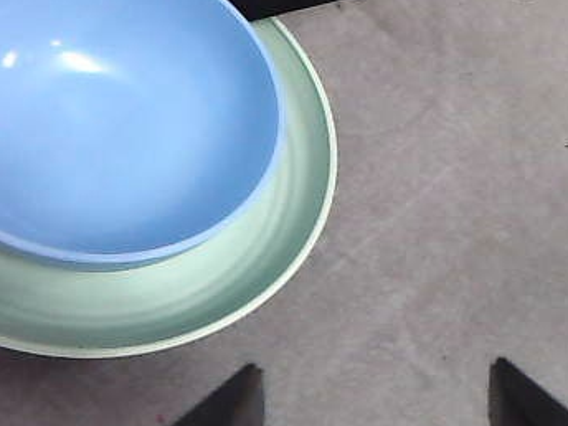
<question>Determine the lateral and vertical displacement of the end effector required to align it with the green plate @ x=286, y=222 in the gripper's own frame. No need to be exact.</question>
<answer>Go 4 centimeters left and 4 centimeters down.</answer>
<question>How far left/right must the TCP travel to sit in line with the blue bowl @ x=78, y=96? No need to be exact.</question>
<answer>I'd say 13 centimeters left.</answer>
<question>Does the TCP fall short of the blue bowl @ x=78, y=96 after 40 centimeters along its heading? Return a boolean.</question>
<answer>false</answer>
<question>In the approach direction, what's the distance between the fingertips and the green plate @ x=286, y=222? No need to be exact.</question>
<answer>Roughly 18 centimeters.</answer>
